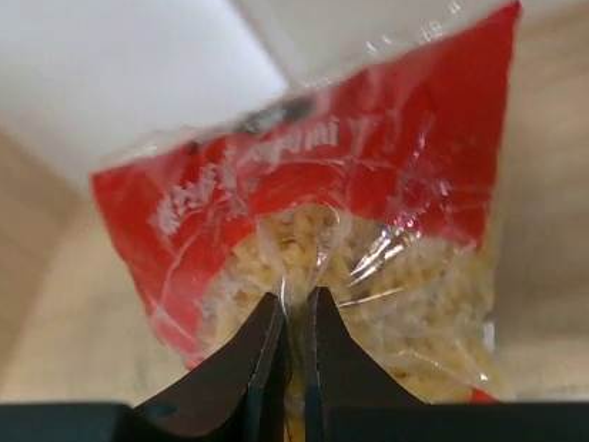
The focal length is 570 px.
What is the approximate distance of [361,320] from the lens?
14.6 cm

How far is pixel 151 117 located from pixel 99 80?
0.06 m

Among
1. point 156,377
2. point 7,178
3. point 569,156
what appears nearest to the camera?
point 569,156

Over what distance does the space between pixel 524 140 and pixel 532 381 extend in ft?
0.36

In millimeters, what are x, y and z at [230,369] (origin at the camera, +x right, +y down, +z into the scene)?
(-10, 24, 90)

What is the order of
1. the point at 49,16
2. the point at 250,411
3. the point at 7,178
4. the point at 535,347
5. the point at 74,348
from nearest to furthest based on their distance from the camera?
the point at 250,411, the point at 535,347, the point at 74,348, the point at 7,178, the point at 49,16

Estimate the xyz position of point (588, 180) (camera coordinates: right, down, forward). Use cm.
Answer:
(11.2, -1.6, 20.9)

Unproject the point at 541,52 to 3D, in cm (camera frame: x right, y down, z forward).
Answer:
(12.0, -8.2, 26.9)

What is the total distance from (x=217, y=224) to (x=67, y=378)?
22.6cm

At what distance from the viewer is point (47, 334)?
0.37 metres

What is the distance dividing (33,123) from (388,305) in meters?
0.41

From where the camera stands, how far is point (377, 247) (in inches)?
5.85

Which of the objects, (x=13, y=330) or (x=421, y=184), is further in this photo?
(x=13, y=330)

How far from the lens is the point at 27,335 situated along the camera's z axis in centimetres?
36.8

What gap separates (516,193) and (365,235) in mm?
111

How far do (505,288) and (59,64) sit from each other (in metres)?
0.41

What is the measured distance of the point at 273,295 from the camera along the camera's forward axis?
135mm

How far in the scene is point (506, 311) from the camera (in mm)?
200

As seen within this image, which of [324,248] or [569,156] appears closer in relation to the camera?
[324,248]

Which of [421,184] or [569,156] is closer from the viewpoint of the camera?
[421,184]

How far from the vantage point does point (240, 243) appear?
0.15 metres

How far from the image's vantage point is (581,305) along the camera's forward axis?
0.18m

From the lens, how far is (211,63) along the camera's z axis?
57.8 centimetres
